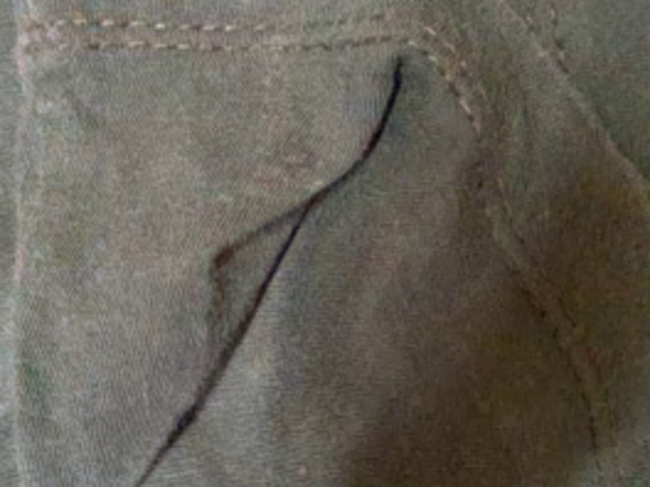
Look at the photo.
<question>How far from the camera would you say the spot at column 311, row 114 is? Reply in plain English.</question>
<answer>The distance between the lens and the spot at column 311, row 114 is 12 cm.</answer>
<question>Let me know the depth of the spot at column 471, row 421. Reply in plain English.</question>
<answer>The camera is separated from the spot at column 471, row 421 by 12 cm.</answer>
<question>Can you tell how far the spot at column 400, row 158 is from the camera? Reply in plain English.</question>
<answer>From the look of it, the spot at column 400, row 158 is 12 cm from the camera.</answer>
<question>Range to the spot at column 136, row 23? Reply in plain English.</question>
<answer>Looking through the camera, the spot at column 136, row 23 is about 13 cm away.</answer>
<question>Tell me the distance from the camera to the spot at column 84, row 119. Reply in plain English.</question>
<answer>The z-distance from the camera to the spot at column 84, row 119 is 13 cm.</answer>
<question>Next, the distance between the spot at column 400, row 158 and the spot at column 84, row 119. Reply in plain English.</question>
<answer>Measured point to point, the spot at column 400, row 158 and the spot at column 84, row 119 are 5 cm apart.</answer>
